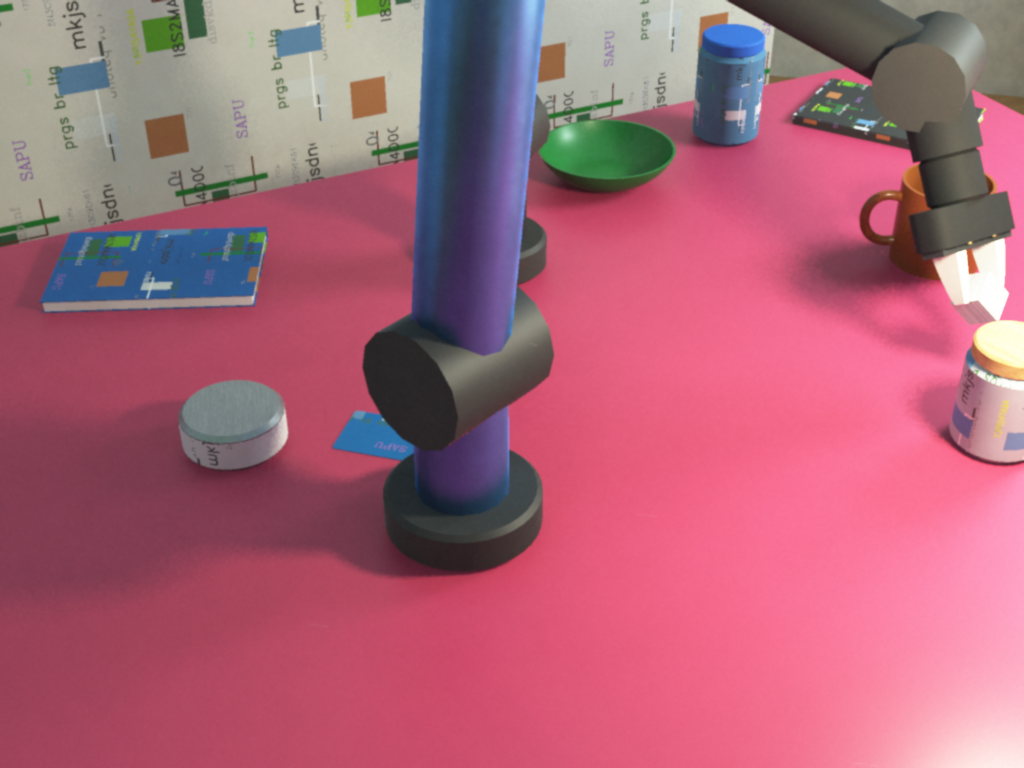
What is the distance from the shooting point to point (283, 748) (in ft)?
2.792

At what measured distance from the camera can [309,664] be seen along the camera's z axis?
2.983 ft

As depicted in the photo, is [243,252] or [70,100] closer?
[243,252]

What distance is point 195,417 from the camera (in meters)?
1.080

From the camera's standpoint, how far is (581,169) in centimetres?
151.1

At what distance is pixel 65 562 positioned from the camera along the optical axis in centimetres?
99.3

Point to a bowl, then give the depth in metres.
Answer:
(607, 154), 1.536 metres

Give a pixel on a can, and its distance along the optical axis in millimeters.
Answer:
(233, 425), 1071 millimeters

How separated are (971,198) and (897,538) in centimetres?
29.3

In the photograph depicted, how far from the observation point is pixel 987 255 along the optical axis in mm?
1137

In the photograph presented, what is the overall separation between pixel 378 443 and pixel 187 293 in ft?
0.968

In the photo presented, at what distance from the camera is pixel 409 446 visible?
110.3 cm

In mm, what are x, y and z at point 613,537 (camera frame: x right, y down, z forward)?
(76, 115, 1012)

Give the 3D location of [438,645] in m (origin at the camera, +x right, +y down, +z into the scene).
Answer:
(-0.050, 0.178, 0.923)

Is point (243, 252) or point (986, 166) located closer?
point (243, 252)

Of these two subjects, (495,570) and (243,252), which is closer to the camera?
(495,570)

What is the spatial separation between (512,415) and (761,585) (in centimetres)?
27.3

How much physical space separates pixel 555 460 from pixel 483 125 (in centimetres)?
37.1

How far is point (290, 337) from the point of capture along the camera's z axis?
4.066 feet
